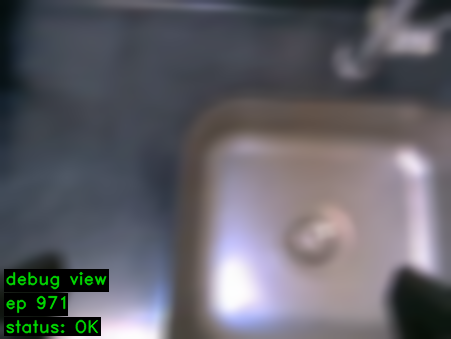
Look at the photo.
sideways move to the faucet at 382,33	right by 15.5 centimeters
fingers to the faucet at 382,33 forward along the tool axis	29.9 centimeters
